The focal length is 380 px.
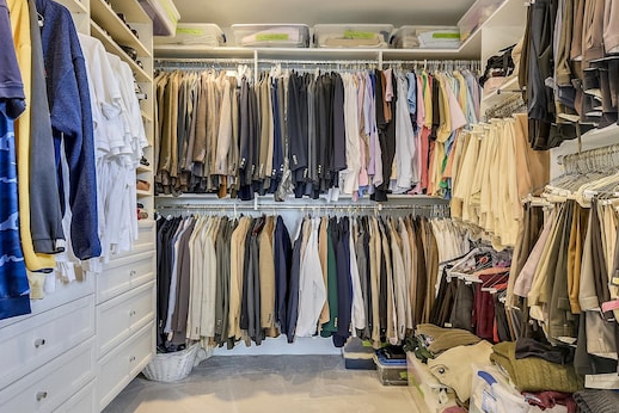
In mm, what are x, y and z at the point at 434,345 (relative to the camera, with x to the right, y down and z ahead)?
(675, 756, 2026)

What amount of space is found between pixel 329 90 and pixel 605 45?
157cm

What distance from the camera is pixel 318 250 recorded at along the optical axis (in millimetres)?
2419

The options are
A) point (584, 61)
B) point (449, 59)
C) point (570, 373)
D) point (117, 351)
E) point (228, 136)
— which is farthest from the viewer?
point (449, 59)

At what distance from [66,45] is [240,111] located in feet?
4.25

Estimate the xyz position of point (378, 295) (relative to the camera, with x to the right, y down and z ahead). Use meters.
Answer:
(0.44, 0.58, 2.42)

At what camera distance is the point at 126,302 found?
194 centimetres

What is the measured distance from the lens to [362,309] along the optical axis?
2382 millimetres

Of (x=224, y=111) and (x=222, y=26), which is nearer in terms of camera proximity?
(x=224, y=111)

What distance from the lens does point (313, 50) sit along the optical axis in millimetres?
2639

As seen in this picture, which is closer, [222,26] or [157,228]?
[157,228]

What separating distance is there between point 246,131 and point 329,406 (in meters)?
1.71

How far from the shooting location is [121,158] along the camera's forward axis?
1.54m

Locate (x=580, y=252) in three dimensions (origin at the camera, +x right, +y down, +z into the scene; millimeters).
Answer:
(853, 147, 1201)

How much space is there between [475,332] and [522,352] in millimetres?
702

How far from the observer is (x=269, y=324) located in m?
2.32

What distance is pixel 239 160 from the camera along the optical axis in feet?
7.73

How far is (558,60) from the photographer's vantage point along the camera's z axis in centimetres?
128

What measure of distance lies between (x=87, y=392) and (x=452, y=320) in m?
1.92

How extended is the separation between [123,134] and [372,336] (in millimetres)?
1858

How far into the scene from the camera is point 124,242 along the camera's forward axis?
160 centimetres

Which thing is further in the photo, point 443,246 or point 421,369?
point 443,246

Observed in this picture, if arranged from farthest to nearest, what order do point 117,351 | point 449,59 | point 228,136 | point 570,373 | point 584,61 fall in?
point 449,59 → point 228,136 → point 117,351 → point 570,373 → point 584,61
